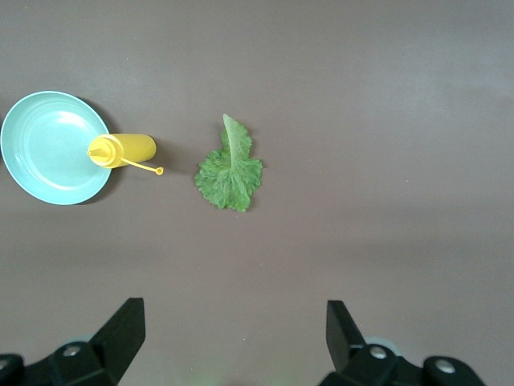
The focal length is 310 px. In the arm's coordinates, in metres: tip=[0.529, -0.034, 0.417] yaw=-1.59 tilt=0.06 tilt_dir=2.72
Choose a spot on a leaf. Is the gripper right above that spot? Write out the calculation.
Leaf: pixel (227, 180)
Where the gripper would land: (256, 188)
Offset right in the picture ~ -0.051 m
Offset up in the picture ~ 0.017 m
Picture right, in the arm's axes = (cos(yaw), sin(yaw)) = (cos(-1.59), sin(-1.59)) = (-0.019, -1.000)
Picture up, in the arm's axes = (-sin(yaw), cos(yaw)) = (1.000, -0.019)
Move = offset right * picture right + offset up * picture up = -0.051 * (-0.019, -1.000) + 0.017 * (1.000, -0.019) = (0.018, 0.051) m
Target = tip + move = (0.529, -0.034) + (0.018, 0.051) = (0.547, 0.017) m
Distance to move = sqrt(0.018**2 + 0.051**2) = 0.054 m
Lined up (within 0.02 m)? 0.054 >= 0.02, so no
